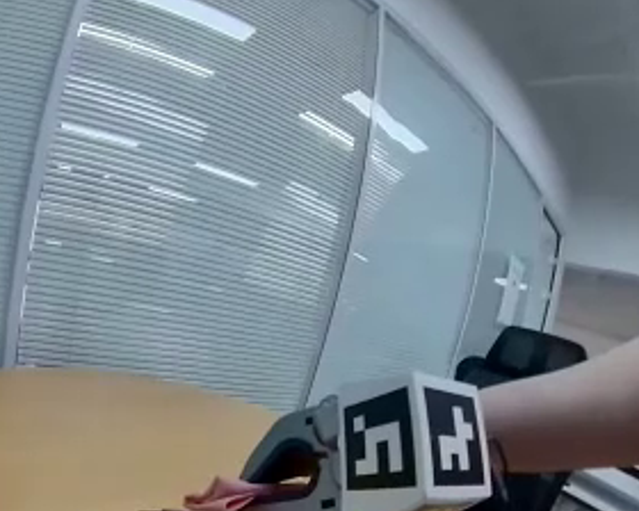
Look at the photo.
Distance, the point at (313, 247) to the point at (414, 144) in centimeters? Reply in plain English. Straight-line distance, the point at (313, 247) to the point at (414, 144): 81.0 cm.
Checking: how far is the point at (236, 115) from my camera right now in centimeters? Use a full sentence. The estimated depth of the point at (236, 115) from the camera is 112.8 cm.
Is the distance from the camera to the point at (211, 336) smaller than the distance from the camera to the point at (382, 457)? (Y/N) N.
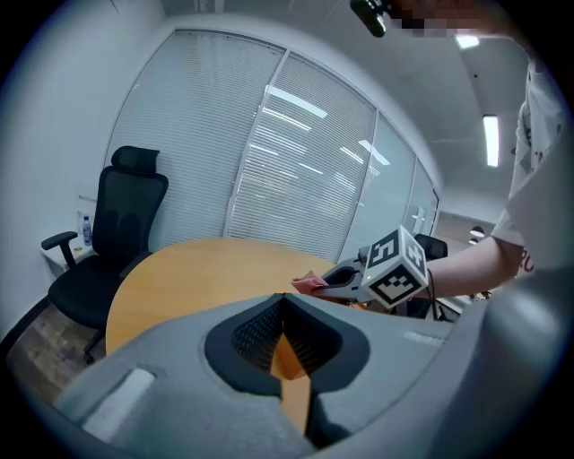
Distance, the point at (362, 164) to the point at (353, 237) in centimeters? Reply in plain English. Straight-line distance, the point at (362, 164) to the point at (353, 237): 76.7 cm.
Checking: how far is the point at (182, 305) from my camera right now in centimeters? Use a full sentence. The estimated depth of the point at (182, 305) from the camera is 24.5 cm.
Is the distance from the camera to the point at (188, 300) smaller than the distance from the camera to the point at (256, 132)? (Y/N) Y.
